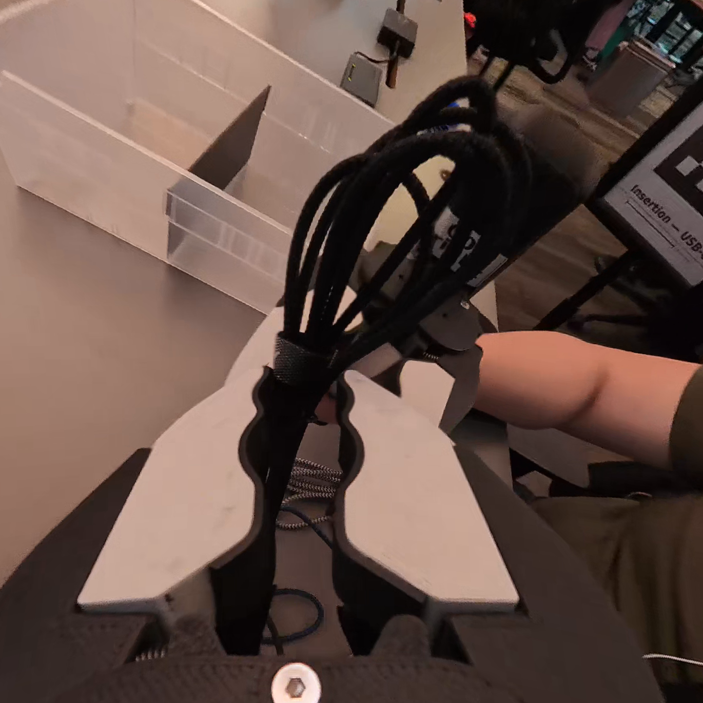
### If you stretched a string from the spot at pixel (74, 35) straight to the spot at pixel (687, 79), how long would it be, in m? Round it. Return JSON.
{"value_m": 6.93}

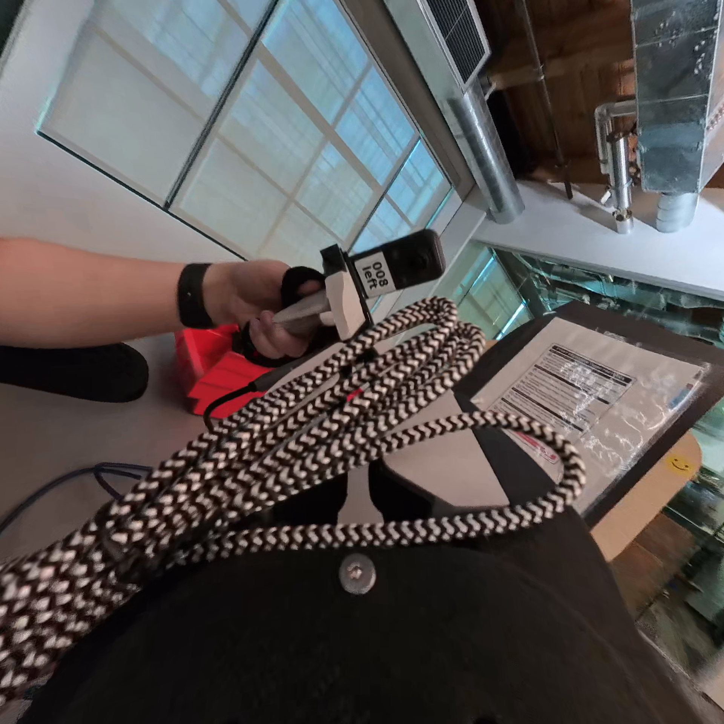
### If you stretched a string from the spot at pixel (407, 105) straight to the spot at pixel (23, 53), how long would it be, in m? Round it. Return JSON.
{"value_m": 2.70}

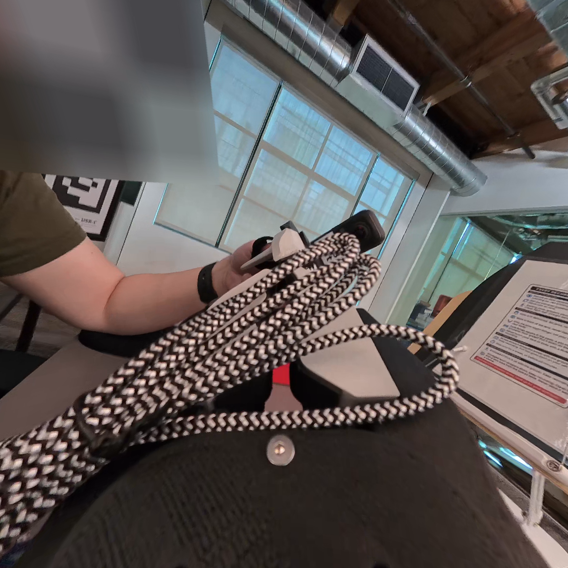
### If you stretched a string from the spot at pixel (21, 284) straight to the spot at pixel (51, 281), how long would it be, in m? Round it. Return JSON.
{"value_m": 0.03}

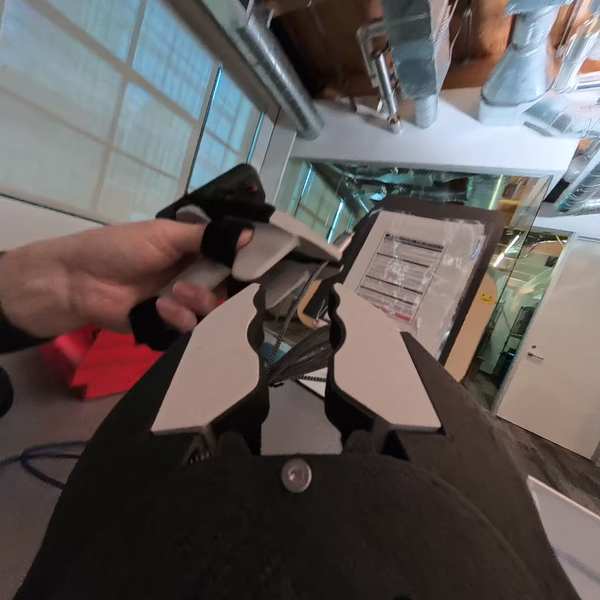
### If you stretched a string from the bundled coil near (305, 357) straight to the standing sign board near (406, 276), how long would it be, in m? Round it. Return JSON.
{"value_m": 0.41}

